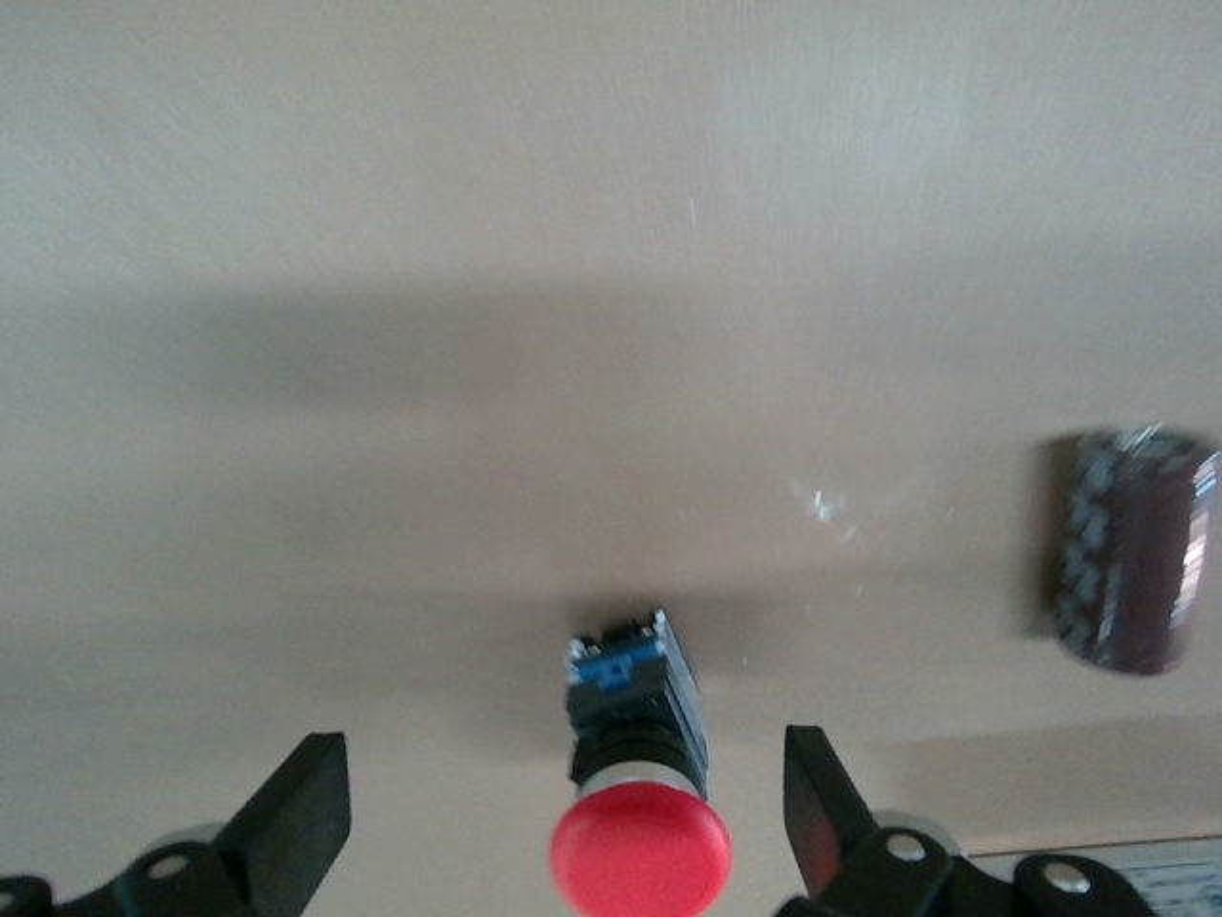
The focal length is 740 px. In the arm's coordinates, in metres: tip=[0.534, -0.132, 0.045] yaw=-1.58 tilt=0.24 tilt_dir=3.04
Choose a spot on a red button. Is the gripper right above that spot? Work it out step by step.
Red button: pixel (638, 849)
Spot straight below the gripper: (582, 646)
Error right in the picture: about 0.015 m
Error up in the picture: about -0.011 m
Picture right, in the arm's axes = (cos(yaw), sin(yaw)) = (cos(-1.58), sin(-1.58)) = (-0.009, -1.000)
Picture up, in the arm's axes = (-sin(yaw), cos(yaw)) = (1.000, -0.009)
Move = error right * picture right + error up * picture up = 0.015 * (-0.009, -1.000) + (-0.011) * (1.000, -0.009) = (-0.011, -0.015) m
Goal = tip + move = (0.534, -0.132) + (-0.011, -0.015) = (0.523, -0.147) m
Distance to move = sqrt((-0.011)^2 + (-0.015)^2) = 0.019 m
Lined up (within 0.02 m)? 0.019 < 0.02, so yes
